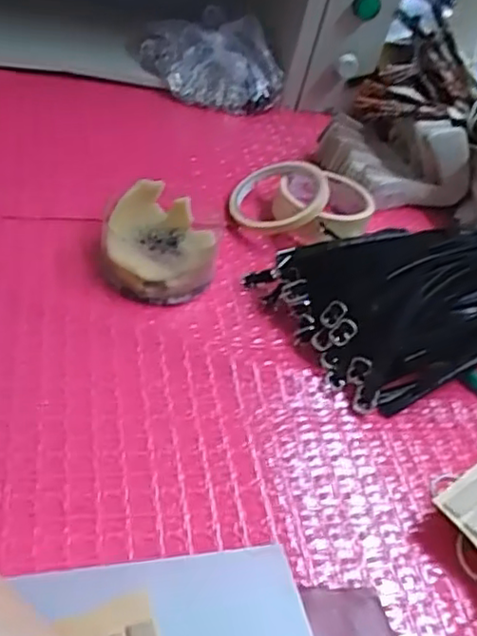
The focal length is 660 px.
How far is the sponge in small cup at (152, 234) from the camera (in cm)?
52.6
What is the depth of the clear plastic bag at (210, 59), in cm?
80.1
